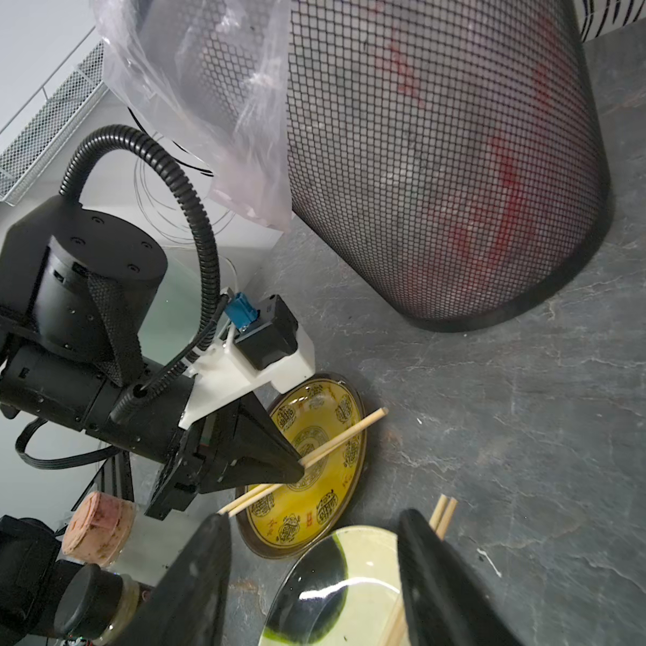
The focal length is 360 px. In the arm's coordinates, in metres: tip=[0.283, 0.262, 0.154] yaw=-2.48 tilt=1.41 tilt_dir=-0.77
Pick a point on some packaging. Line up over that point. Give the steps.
Packaging: at (195, 59)
Where the gripper would land: (525, 645)
Offset right in the picture: about 0.015 m (measured parallel to the ground, though from here the point appears left of the landing spot)
Offset up in the picture: about 0.147 m
Picture right, in the arm's axes = (cos(yaw), sin(yaw)) = (cos(-2.48), sin(-2.48)) = (-0.789, -0.614)
Picture up, in the arm's axes = (-sin(yaw), cos(yaw)) = (0.614, -0.789)
Move = offset right * picture right + offset up * picture up = 0.015 * (-0.789, -0.614) + 0.147 * (0.614, -0.789) = (0.078, -0.125) m
Target = tip + move = (0.283, 0.262) + (0.078, -0.125) = (0.361, 0.137) m
Length of the move = sqrt(0.078^2 + (-0.125)^2) = 0.147 m
Lined up to begin with (within 0.02 m)? 0.147 >= 0.02, so no
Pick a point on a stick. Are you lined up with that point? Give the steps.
Stick: at (263, 490)
Where the gripper would land: (525, 645)
Offset right in the picture: about -0.151 m
Offset up in the picture: about 0.106 m
Picture right, in the arm's axes = (cos(yaw), sin(yaw)) = (cos(-2.48), sin(-2.48)) = (-0.789, -0.614)
Picture up, in the arm's axes = (-sin(yaw), cos(yaw)) = (0.614, -0.789)
Move = offset right * picture right + offset up * picture up = -0.151 * (-0.789, -0.614) + 0.106 * (0.614, -0.789) = (0.184, 0.009) m
Target = tip + move = (0.283, 0.262) + (0.184, 0.009) = (0.467, 0.271) m
Length of the move = sqrt(0.184^2 + 0.009^2) = 0.184 m
Lined up (within 0.02 m)? 0.184 >= 0.02, so no
